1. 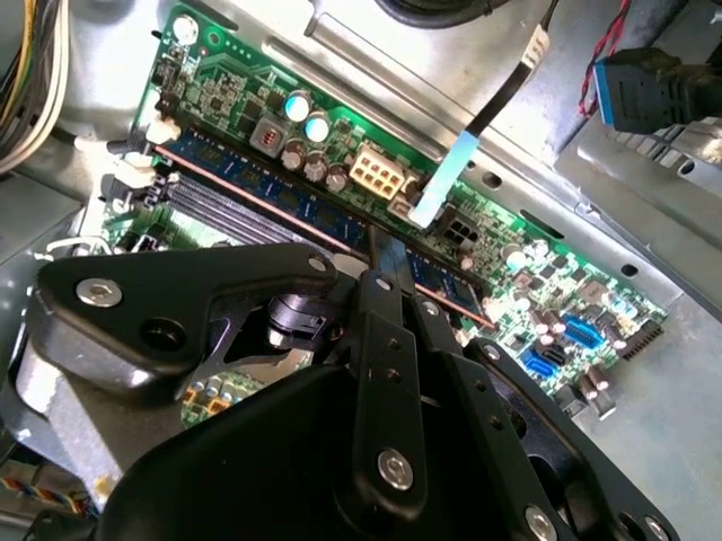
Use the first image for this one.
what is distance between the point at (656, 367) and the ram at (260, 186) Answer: About 19.9 cm.
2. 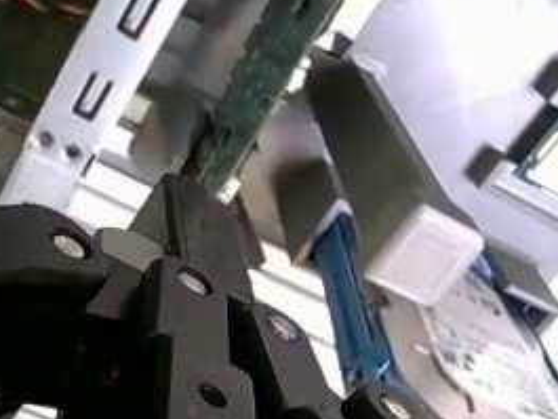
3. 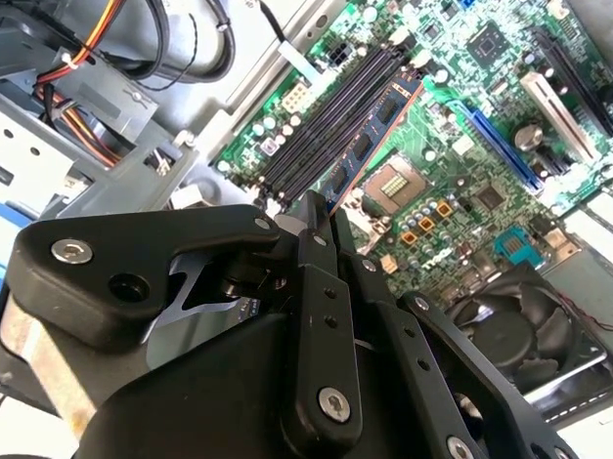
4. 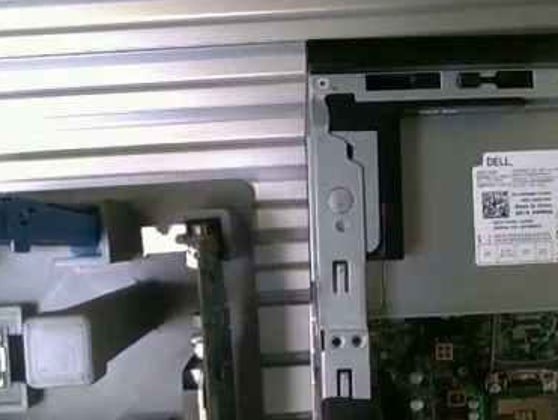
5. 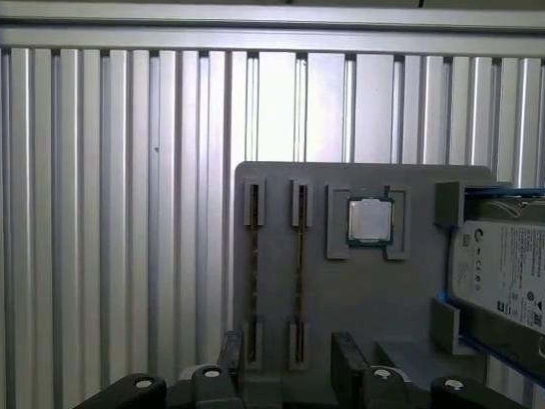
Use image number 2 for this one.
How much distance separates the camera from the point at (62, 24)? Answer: About 26.8 cm.
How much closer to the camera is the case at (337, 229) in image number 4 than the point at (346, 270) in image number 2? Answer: 13.0 cm.
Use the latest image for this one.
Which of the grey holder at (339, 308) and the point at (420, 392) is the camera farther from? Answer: The grey holder at (339, 308).
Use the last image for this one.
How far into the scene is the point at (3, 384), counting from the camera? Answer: About 31.3 cm.
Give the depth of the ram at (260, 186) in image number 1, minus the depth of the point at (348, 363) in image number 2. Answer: -14.8 cm.
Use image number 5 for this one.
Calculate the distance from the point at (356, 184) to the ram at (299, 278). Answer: About 8.6 cm.
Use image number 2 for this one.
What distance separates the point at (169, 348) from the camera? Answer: About 9.5 cm.
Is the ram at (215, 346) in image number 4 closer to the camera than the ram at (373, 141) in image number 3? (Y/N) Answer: N.
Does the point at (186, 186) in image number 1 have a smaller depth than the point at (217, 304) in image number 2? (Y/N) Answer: N.
